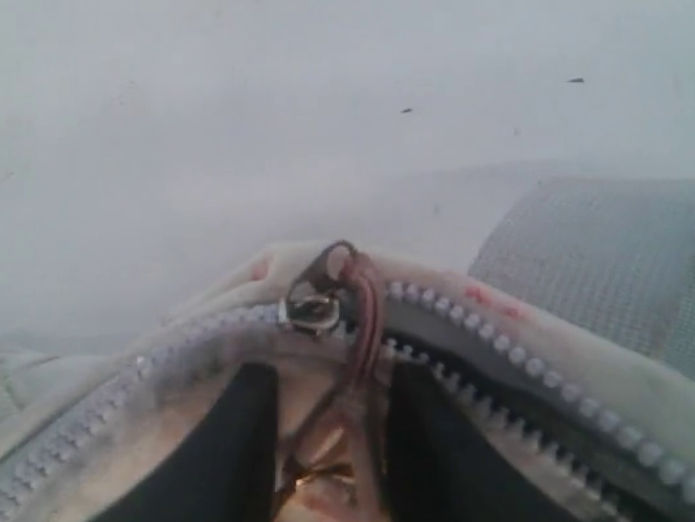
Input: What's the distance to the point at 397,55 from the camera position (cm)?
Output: That's 22.6 centimeters.
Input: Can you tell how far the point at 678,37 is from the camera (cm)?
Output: Maybe 21.3 centimeters.
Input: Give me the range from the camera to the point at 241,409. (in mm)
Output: The point at 241,409 sits about 96 millimeters away.
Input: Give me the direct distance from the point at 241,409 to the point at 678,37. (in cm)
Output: 19.6 centimeters or so.
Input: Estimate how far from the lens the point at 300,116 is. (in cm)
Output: 22.3 centimeters.
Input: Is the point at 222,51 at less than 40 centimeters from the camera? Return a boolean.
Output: true
